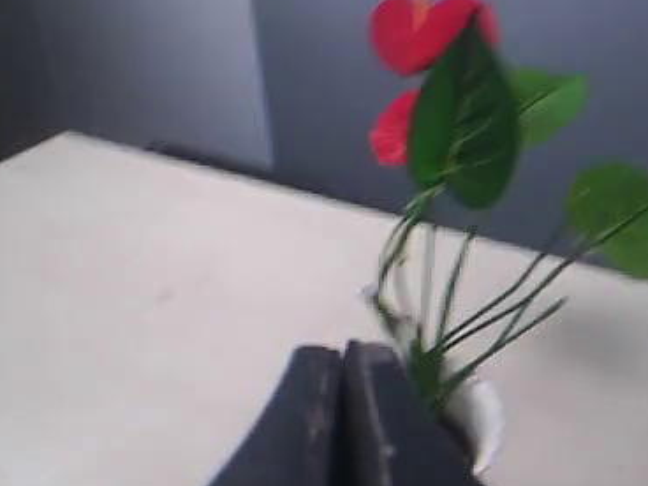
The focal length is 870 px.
Q: i need the depth for the spot at pixel 596,9
A: roughly 90.3 centimetres
Q: In terms of distance from the camera, does the spot at pixel 94,421 exceed the spot at pixel 184,78?
A: nope
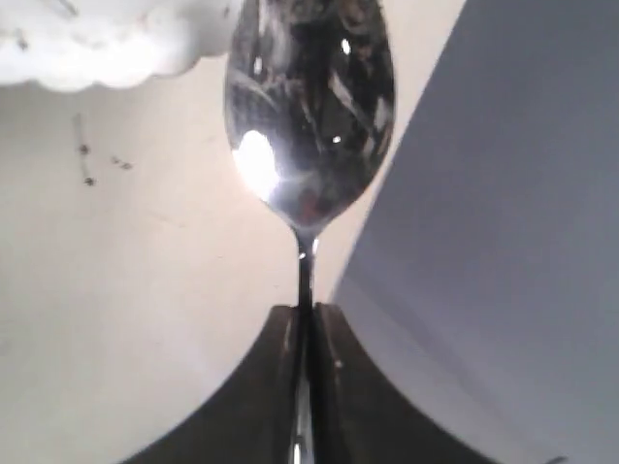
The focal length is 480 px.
Q: i need the depth for the spot at pixel 226,374
A: roughly 55.1 centimetres
Q: In terms of distance from the camera, does the spot at pixel 455,210 exceed the spot at pixel 512,92?
A: yep
